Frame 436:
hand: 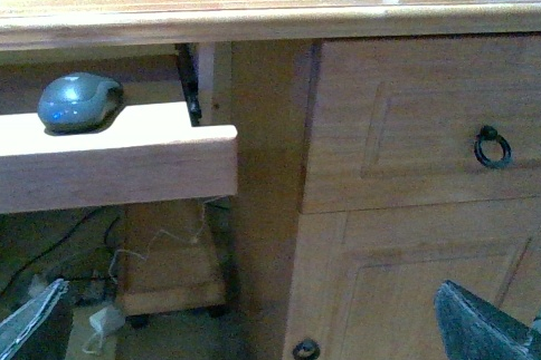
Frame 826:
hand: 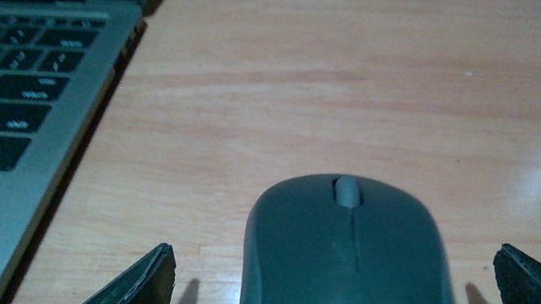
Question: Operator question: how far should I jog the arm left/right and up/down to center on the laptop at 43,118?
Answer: Left 10.5 cm, up 1.3 cm

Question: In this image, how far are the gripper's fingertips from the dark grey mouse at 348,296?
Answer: 1.5 cm

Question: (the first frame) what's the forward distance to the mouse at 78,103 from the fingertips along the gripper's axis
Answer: 23.7 cm

